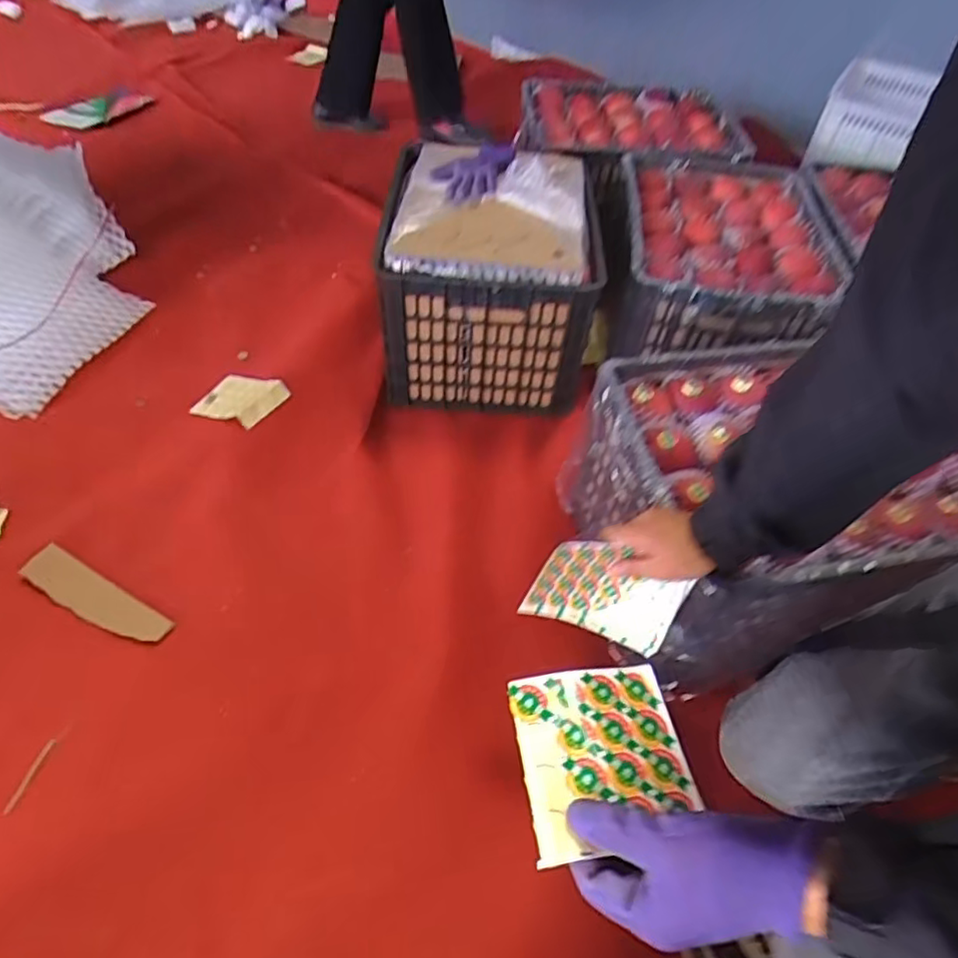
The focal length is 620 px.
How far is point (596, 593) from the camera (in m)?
0.682
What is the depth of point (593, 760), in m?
0.420
